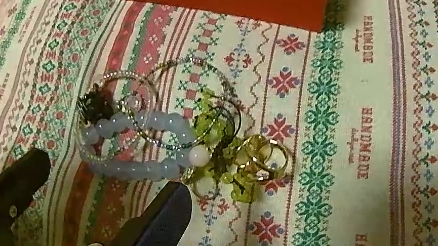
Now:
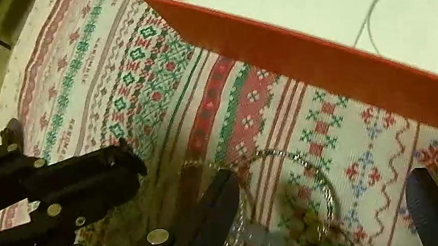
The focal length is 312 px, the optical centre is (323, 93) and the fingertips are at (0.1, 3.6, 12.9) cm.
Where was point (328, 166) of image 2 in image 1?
[212, 57]
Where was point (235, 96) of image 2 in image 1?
[145, 23]
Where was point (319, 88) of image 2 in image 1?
[206, 10]
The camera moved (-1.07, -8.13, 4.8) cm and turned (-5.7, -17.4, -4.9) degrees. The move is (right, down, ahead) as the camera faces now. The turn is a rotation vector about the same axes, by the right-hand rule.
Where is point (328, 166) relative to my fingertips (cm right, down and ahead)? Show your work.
Match in image 1: (212, 57)
Lens distortion: small
With the camera's turn undone = (212, 57) rotated by (5.7, 17.4, 4.9) degrees = (315, 23)
Parallax in y = 23 - 166 = -143 px
Pixels from centre = 23 - 93 = -70 px
Depth = (focal length * move down - pixels from centre * move ahead) / parallax = (312 * (-8.13) - (-70) * 4.8) / (-143) = (-2536.56 - (-336)) / (-143) = -2200.56 / (-143) = 15.4 cm
Right of the camera = (x - centre x) * depth / focal length = (328 - 323) * 15.4 / 312 = 0.2 cm
Down from the camera = (y - centre y) * depth / focal length = (166 - 93) * 15.4 / 312 = 3.6 cm
Offset = (right, down, depth) - fingertips = (0.2, 3.6, 15.4) - (0.1, 3.6, 12.9) = (0.1, 0.0, 2.5) cm
Would closing now pinch that exact spot? no
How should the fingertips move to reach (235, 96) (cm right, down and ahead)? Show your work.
Match in image 1: (145, 23)
Lens distortion: too large to triangulate
Depth by eye: about 17.0 cm
Right of the camera = (x - centre x) * depth / focal length = (235 - 323) * 17.0 / 312 = -4.8 cm
Down from the camera = (y - centre y) * depth / focal length = (96 - 93) * 17.0 / 312 = 0.2 cm
Offset = (right, down, depth) - fingertips = (-4.8, 0.2, 17.0) - (0.1, 3.6, 12.9) = (-4.9, -3.4, 4.1) cm
Would closing now pinch that exact spot? no
